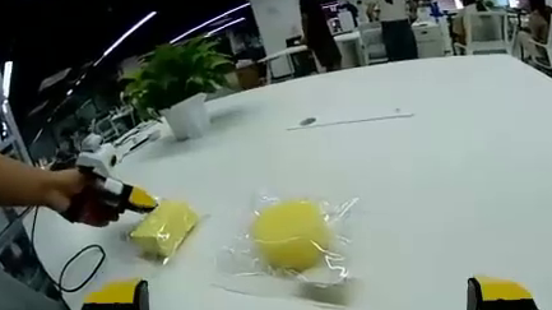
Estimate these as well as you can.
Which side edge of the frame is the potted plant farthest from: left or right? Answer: right
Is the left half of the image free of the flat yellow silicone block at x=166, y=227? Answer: no
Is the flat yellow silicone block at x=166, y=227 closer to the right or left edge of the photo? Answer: left
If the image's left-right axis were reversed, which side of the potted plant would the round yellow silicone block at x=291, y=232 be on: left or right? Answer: left
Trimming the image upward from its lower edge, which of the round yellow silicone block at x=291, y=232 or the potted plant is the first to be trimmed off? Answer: the round yellow silicone block
